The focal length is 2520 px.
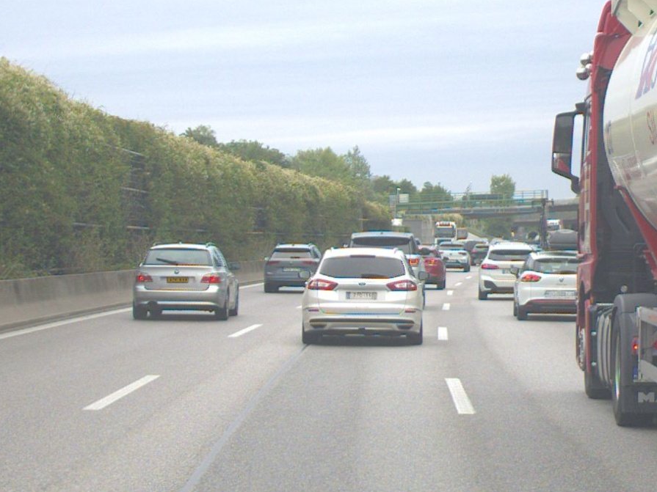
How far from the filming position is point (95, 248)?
5518 centimetres

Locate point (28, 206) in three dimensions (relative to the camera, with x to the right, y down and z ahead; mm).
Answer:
(-5553, -729, 46667)

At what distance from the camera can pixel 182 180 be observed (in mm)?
71478

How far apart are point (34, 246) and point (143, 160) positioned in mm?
18358

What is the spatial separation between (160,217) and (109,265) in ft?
38.4

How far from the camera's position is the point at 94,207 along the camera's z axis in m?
54.1

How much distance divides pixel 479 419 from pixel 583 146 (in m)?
4.19

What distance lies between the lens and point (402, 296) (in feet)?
118

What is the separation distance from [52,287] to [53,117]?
3577 mm

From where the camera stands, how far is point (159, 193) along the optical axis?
68109 mm

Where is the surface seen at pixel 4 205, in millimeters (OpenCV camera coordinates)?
(-5726, -703, 44549)

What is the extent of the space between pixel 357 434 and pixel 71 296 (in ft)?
95.7

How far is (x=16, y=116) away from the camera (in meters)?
44.5

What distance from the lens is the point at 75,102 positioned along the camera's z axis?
52150mm

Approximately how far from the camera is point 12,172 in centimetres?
4590

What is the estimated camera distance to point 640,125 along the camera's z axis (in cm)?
2106

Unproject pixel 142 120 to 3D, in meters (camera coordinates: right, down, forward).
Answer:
(-4.91, -3.29, 66.57)
